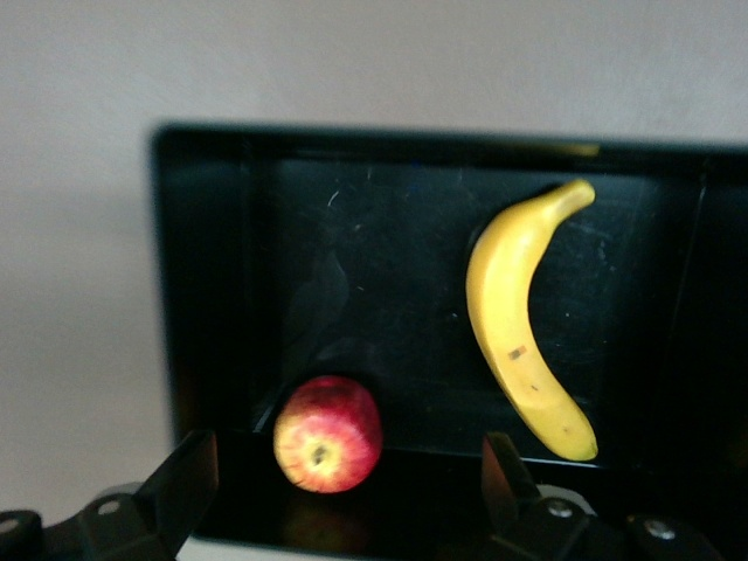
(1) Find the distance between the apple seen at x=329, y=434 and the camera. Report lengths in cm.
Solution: About 28.0 cm
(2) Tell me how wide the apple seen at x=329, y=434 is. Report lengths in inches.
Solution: About 2.8 in
